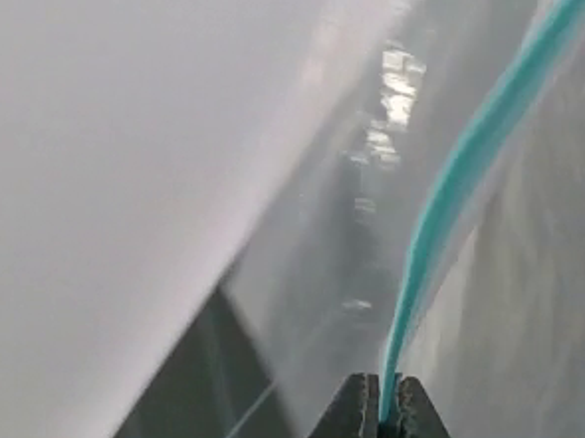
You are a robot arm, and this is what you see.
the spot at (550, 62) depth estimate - 25cm.
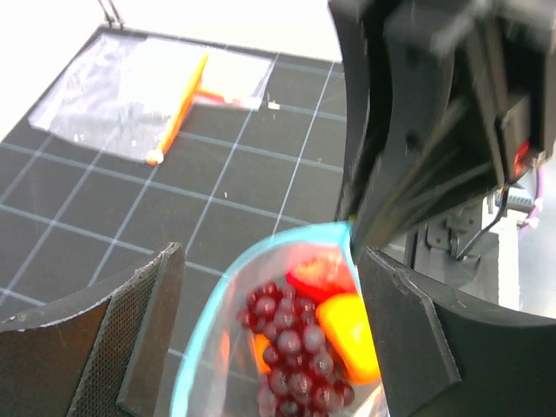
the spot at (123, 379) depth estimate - 9cm.
